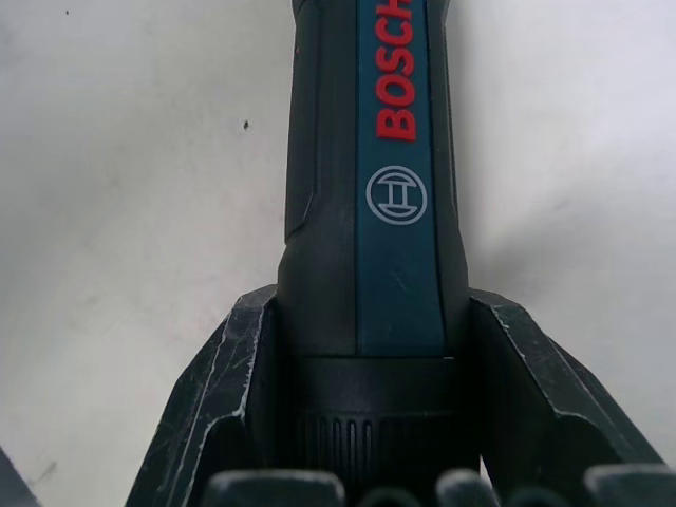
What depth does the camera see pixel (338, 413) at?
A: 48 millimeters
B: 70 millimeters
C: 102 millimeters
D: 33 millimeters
B
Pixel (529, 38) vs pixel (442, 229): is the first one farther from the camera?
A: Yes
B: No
A
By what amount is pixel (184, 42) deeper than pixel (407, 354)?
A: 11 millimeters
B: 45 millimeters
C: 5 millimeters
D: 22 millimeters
B
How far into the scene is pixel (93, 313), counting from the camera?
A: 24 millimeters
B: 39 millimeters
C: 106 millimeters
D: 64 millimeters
C
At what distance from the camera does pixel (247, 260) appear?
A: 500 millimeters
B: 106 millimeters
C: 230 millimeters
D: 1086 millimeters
B
